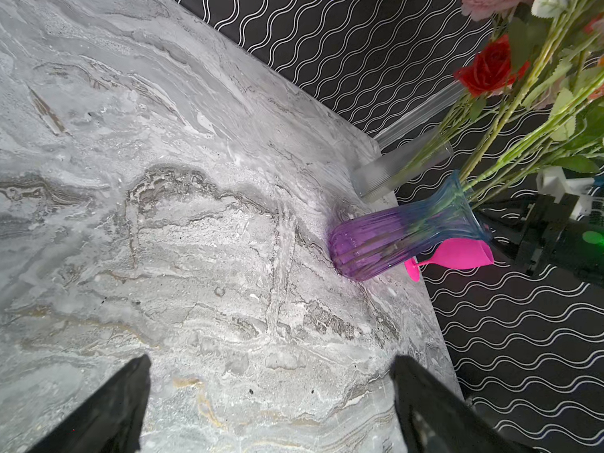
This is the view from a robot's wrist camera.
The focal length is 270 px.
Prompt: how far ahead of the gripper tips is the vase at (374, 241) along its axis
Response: 0.319 metres

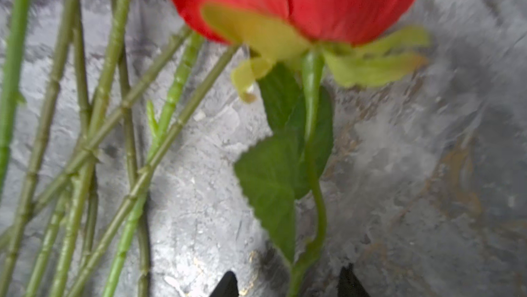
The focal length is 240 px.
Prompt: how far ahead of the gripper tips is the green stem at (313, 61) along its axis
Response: 0.017 metres

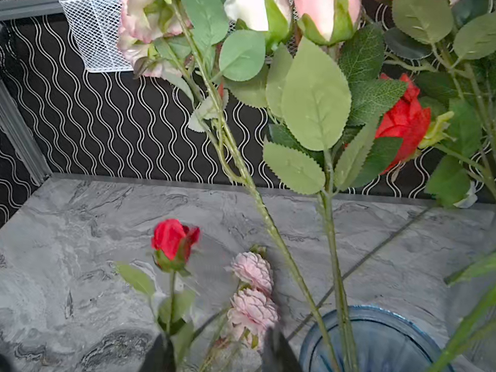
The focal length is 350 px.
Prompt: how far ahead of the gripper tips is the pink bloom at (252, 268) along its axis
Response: 0.326 metres

